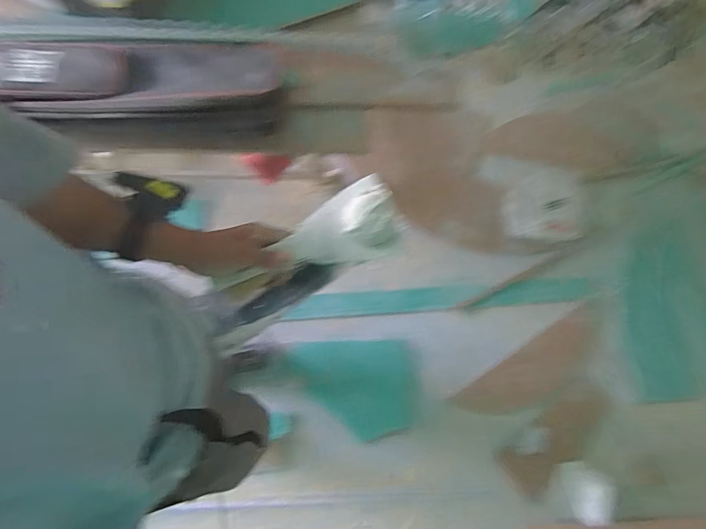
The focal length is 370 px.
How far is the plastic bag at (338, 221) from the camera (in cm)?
40.6
